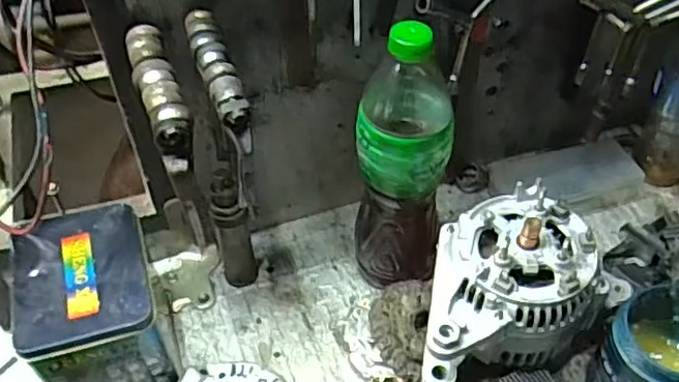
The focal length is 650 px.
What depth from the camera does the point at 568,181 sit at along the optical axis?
719mm

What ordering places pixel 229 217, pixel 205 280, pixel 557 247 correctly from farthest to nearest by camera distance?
pixel 205 280 > pixel 229 217 > pixel 557 247

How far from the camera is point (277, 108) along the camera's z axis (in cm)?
59.5

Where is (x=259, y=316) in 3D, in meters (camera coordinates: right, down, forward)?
(-0.076, 0.120, 0.624)

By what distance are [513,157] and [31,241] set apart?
516 millimetres

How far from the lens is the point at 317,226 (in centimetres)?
70.6

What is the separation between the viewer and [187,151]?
43.4 cm

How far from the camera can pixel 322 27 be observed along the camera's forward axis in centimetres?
54.9

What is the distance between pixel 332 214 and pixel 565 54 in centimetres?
30.3

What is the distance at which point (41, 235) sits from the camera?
52.5cm

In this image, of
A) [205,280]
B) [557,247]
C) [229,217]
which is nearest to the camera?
[557,247]

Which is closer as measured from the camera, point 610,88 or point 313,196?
point 610,88

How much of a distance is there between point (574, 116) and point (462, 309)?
0.346 meters

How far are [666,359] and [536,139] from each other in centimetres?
31.0

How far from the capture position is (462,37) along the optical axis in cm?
56.0

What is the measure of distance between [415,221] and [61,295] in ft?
0.950

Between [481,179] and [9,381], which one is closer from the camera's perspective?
[9,381]

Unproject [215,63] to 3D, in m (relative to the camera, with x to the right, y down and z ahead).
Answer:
(-0.083, -0.086, 0.457)

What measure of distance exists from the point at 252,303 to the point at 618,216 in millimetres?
410

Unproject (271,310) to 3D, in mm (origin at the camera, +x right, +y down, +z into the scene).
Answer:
(-65, 115, 629)

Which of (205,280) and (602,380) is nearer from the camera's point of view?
(602,380)

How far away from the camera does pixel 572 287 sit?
0.473 metres

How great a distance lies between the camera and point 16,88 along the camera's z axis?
1.052 meters
